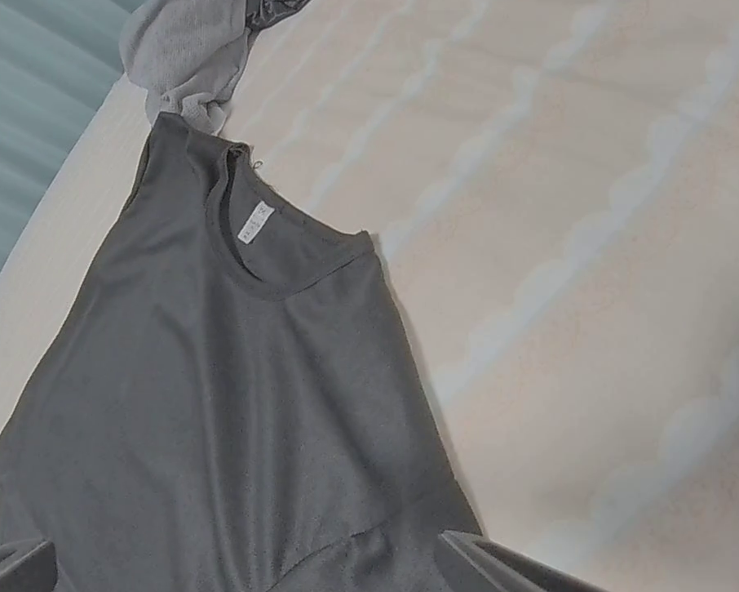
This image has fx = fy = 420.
Question: Which lies at a shorter distance from the camera: point x=462, y=115 or point x=199, y=544?
Answer: point x=199, y=544

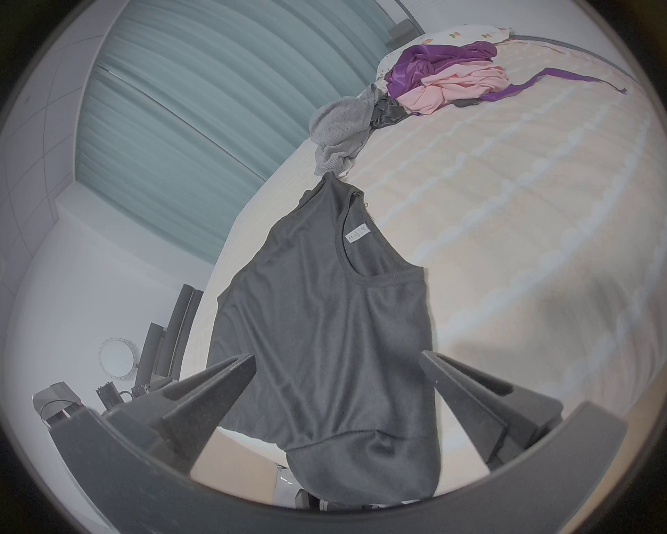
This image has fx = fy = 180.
Question: Which lies at a shorter distance from the camera: point x=431, y=140 or point x=200, y=197?
Answer: point x=431, y=140

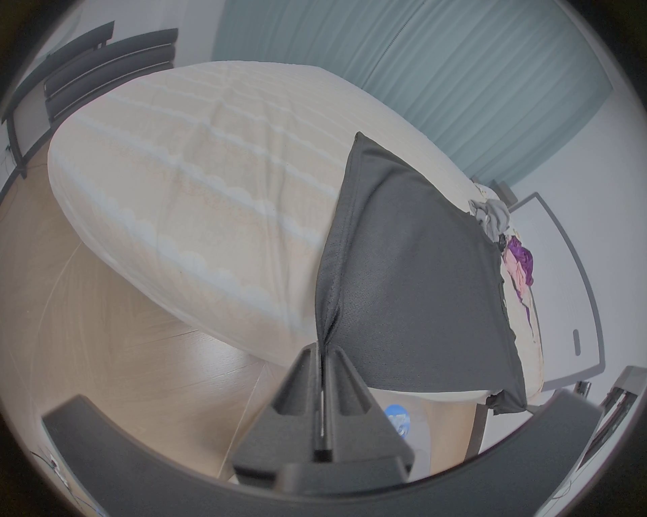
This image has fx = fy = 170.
Question: Which lies at a shorter distance from the camera: point x=404, y=280 or point x=295, y=268?
Answer: point x=295, y=268

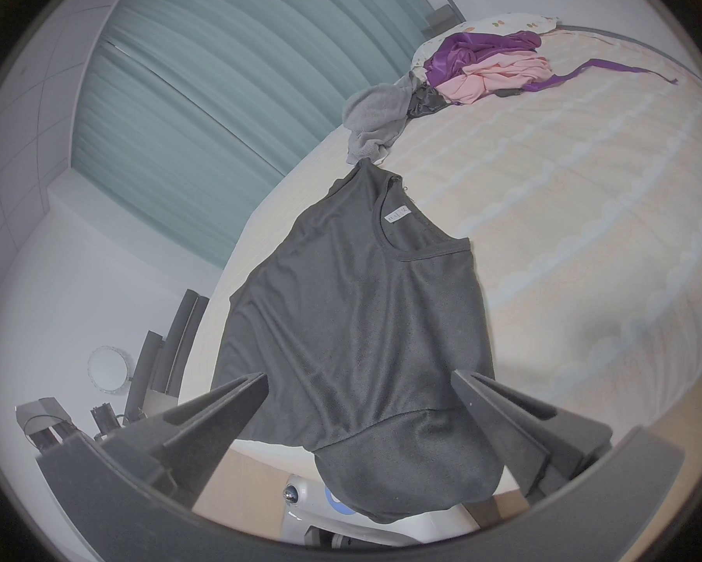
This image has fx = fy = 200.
Question: Which lies at a shorter distance from the camera: point x=229, y=236 or point x=450, y=315?
Answer: point x=450, y=315

